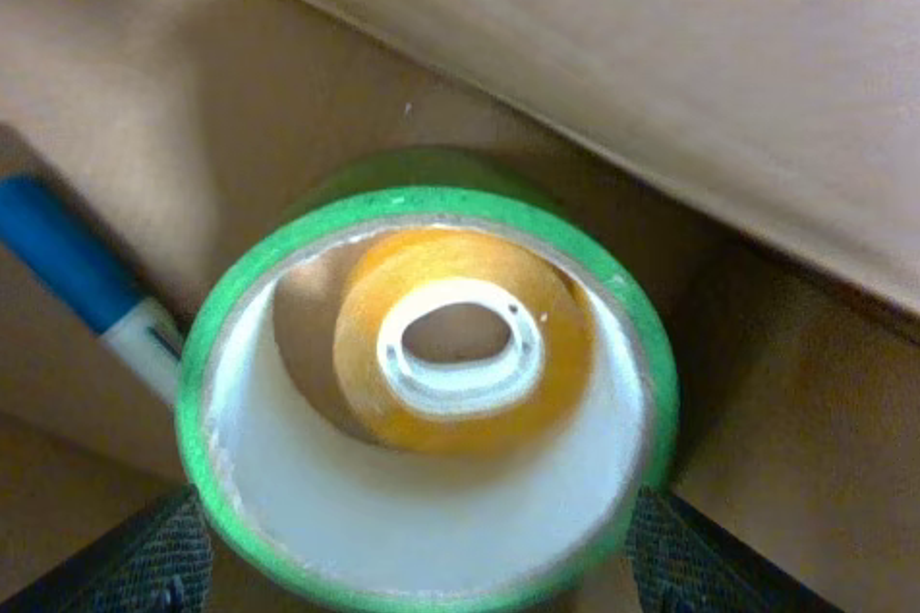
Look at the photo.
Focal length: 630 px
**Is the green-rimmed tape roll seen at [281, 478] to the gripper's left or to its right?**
Left

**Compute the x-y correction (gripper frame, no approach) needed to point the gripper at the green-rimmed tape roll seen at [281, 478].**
Left 31mm; down 25mm

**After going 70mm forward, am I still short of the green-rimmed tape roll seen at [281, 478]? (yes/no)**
No

